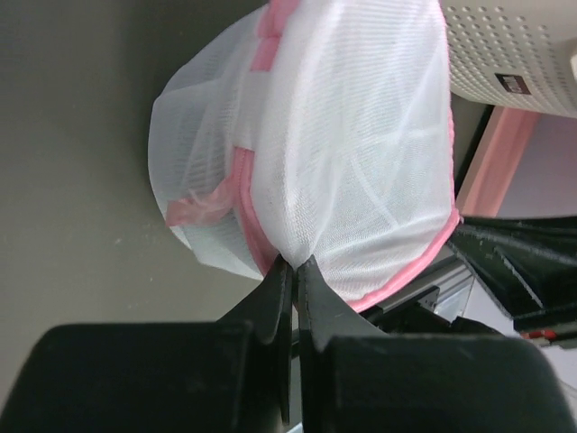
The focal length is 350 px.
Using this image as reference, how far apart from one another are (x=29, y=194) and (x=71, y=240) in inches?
1.37

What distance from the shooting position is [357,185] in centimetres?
16.2

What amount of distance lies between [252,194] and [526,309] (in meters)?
0.209

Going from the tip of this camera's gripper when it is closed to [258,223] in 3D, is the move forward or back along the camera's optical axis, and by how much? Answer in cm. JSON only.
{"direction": "back", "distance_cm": 1.9}

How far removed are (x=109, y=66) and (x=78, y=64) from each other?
1.5 centimetres

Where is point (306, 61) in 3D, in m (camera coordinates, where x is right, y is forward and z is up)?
(0.005, 0.123, 0.054)

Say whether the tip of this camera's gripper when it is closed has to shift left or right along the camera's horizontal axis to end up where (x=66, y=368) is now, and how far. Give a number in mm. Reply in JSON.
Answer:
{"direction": "left", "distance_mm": 22}

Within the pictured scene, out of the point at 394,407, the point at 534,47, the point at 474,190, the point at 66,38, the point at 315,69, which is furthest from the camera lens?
the point at 474,190

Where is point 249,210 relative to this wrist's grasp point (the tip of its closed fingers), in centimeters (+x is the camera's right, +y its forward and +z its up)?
(-1.7, -2.1, 2.1)

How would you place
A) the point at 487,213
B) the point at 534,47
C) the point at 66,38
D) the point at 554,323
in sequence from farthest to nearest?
1. the point at 487,213
2. the point at 534,47
3. the point at 554,323
4. the point at 66,38

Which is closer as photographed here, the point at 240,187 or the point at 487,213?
the point at 240,187

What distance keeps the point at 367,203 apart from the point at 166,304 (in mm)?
180

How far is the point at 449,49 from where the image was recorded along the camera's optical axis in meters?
0.290

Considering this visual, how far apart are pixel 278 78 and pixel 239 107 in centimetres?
1.9

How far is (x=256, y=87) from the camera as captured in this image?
12.7cm

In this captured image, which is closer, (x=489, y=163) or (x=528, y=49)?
(x=528, y=49)

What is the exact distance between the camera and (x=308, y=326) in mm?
75

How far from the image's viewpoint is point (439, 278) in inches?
25.56

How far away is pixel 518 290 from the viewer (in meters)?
0.234

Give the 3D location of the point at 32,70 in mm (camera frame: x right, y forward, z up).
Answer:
(-126, 168, 71)

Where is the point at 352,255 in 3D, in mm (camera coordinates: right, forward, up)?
(27, 162, -18)

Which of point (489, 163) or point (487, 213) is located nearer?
point (489, 163)

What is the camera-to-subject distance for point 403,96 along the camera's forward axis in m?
0.171

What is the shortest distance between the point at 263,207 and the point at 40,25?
0.476ft

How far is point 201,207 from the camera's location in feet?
0.476

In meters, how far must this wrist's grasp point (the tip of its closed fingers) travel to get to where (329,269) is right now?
0.016

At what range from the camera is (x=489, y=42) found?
25.5cm
